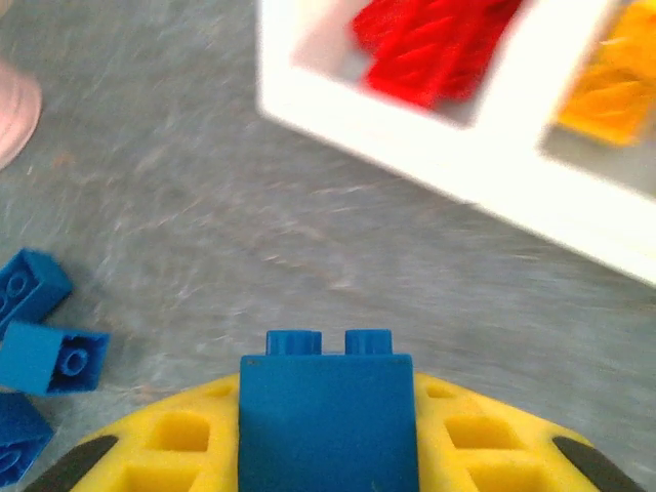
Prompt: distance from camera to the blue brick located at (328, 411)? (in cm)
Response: 6.9 cm.

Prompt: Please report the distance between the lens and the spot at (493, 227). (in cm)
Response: 19.4 cm.

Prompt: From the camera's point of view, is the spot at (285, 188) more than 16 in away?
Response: No.

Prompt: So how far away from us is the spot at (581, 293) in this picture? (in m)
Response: 0.176 m.

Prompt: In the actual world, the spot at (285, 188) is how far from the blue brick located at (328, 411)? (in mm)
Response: 174 mm.

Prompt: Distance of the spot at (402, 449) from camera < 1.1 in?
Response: No.

